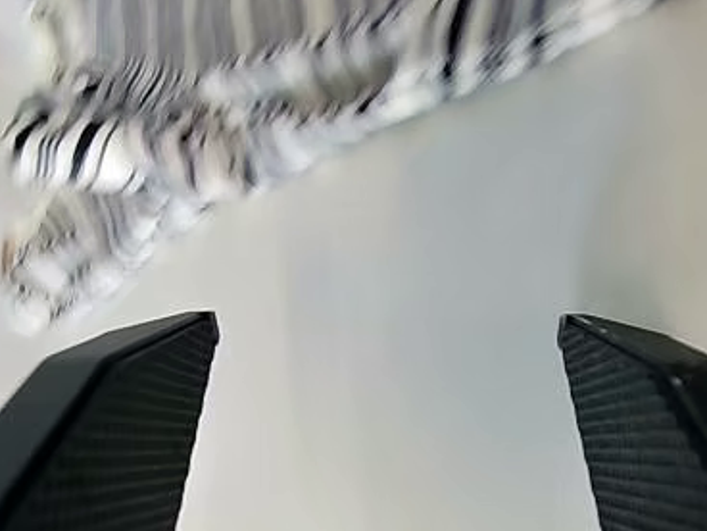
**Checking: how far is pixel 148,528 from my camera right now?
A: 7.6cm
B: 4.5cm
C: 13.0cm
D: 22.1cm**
A

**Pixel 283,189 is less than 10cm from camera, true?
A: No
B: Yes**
A

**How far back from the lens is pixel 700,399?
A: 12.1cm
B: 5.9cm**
B

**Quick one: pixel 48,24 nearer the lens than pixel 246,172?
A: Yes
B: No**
B

